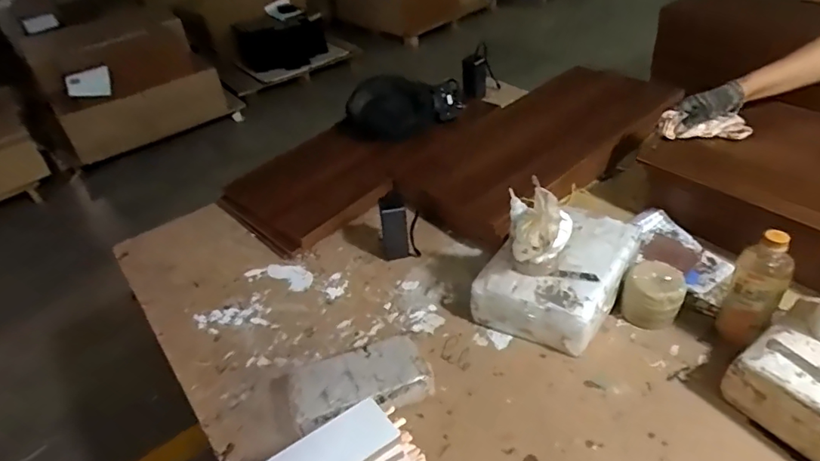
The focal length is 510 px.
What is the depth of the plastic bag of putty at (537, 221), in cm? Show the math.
Edges: (535, 176), (535, 263)
Physical size: about 13.7 cm
Size in pixels = 263 - 176 = 87 px
Depth = focal length * physical size / size in pixels = 510 * 13.7 / 87 = 80.3 cm
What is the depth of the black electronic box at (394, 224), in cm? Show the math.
Edges: (388, 191), (397, 259)
Physical size: about 13.3 cm
Size in pixels = sqrt((397 - 388)^2 + (259 - 191)^2) = 69 px
Depth = focal length * physical size / size in pixels = 510 * 13.3 / 69 = 98.3 cm
